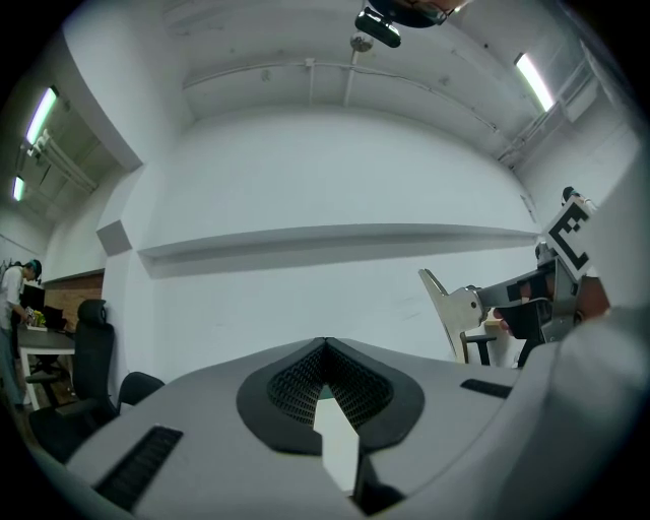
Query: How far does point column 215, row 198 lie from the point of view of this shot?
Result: 76.7 centimeters
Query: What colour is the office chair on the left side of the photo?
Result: Black
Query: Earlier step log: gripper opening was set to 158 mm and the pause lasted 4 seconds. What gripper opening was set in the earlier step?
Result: 158 mm
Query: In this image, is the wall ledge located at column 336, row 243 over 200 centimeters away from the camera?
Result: no
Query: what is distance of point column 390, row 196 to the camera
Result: 85.3 centimeters
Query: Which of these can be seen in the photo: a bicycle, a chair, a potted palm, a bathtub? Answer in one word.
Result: Chair
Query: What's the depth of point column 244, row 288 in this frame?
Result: 79.0 centimeters
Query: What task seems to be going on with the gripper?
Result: Unclear; it's over a mostly bare surface
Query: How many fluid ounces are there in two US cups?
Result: There are 16 US fluid ounces in two US cups.
